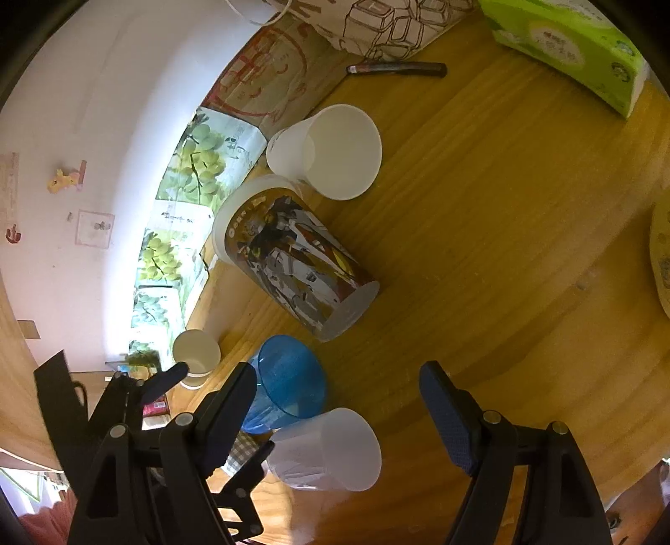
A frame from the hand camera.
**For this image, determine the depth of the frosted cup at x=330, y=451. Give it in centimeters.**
14.3 cm

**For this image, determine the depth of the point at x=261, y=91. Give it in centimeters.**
24.4 cm

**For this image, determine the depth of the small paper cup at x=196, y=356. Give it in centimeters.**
30.1 cm

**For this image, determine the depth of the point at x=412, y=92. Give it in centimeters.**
16.1 cm

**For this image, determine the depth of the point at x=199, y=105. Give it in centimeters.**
21.7 cm

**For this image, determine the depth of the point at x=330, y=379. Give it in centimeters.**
20.9 cm

